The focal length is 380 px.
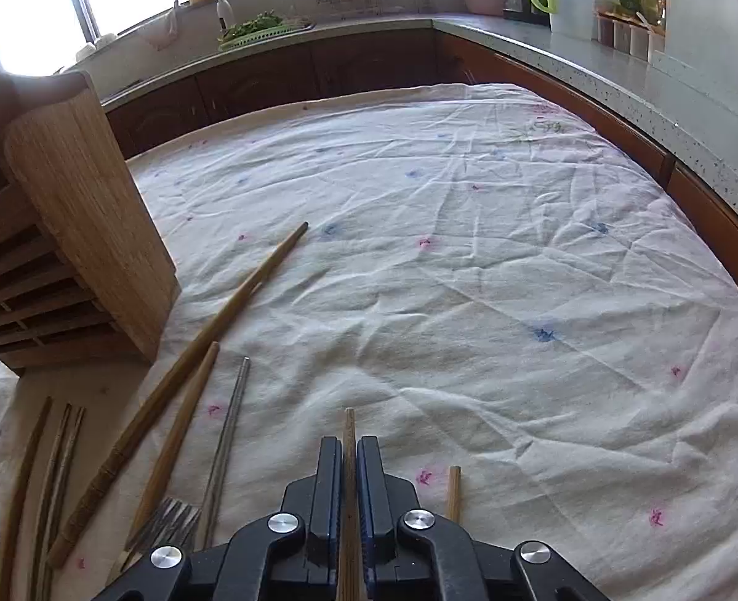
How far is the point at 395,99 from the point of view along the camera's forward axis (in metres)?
0.382

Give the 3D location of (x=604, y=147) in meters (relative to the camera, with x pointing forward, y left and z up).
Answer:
(0.276, -0.213, 0.145)

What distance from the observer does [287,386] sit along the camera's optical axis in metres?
0.151

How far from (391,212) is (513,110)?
22.1 centimetres

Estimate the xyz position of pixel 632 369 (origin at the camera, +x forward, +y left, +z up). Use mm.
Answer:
(134, -115, -26)

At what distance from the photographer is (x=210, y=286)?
0.204 m

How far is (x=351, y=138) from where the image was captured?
0.320 m

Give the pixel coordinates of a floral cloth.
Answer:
(490,272)

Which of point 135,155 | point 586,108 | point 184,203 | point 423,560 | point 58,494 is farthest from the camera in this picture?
point 135,155

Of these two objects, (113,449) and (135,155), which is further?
(135,155)

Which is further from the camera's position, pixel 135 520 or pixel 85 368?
pixel 85 368

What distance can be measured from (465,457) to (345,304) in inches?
3.52

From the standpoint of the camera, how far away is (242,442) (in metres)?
0.135

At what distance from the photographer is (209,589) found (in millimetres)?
54

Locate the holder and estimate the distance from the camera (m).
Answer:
[41, 248], 0.111 m

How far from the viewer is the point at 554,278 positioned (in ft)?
0.577

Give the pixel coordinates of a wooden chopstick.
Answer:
[349,439]

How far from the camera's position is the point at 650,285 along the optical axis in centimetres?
16.5

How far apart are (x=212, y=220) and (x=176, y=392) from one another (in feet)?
0.472

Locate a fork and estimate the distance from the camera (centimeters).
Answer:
(164,528), 11.0 centimeters

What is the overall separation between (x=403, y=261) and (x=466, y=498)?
12.0 centimetres
